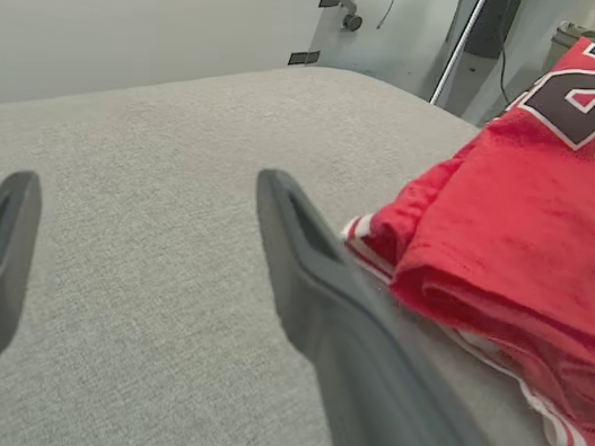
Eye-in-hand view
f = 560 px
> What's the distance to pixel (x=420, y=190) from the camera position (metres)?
~0.343 metres
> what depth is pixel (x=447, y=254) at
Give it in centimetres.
~30.1 centimetres
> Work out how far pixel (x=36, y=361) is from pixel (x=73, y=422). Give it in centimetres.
~3.0 centimetres
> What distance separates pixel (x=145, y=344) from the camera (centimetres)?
~23.5 centimetres
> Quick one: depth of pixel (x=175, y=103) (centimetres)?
~45.3 centimetres
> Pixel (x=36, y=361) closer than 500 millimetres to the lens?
Yes
